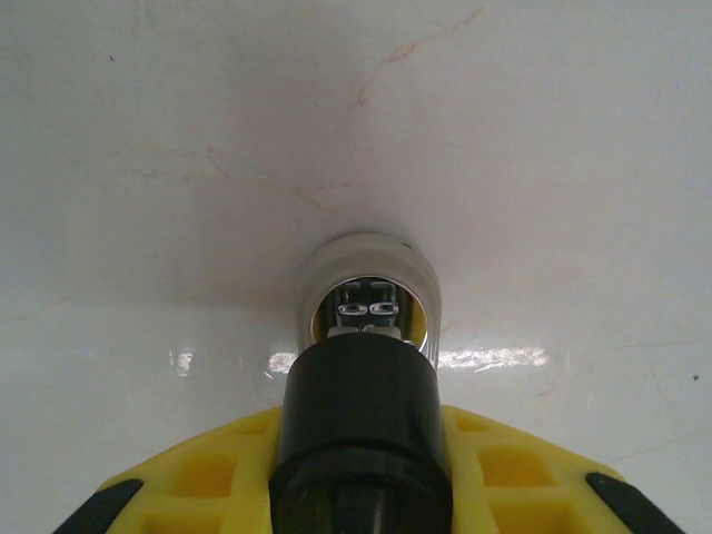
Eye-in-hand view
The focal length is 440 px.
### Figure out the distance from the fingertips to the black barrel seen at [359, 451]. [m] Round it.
~0.04 meters

